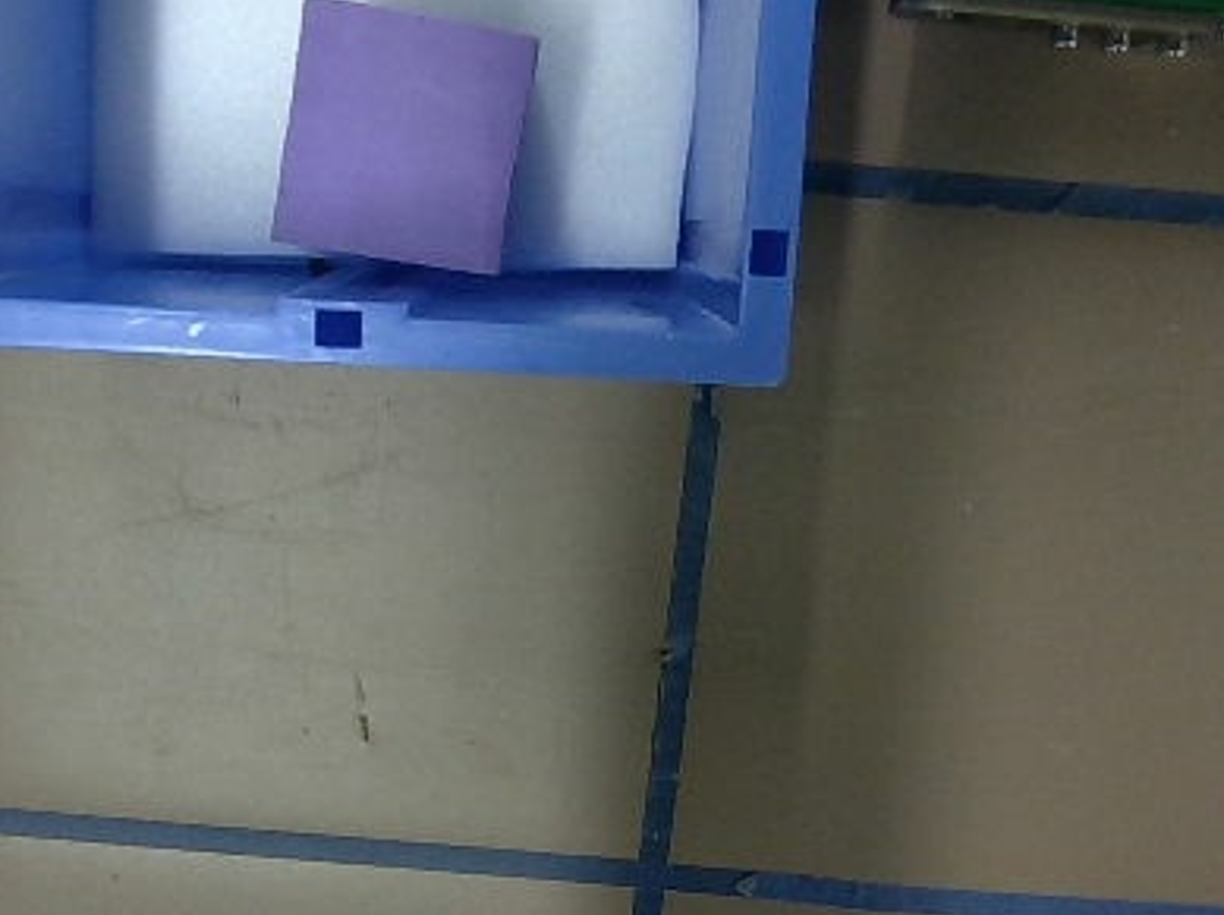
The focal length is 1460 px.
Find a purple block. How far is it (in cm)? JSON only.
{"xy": [407, 102], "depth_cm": 36.4}
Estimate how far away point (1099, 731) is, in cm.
49.4
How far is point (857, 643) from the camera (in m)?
0.489
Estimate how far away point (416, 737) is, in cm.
49.9
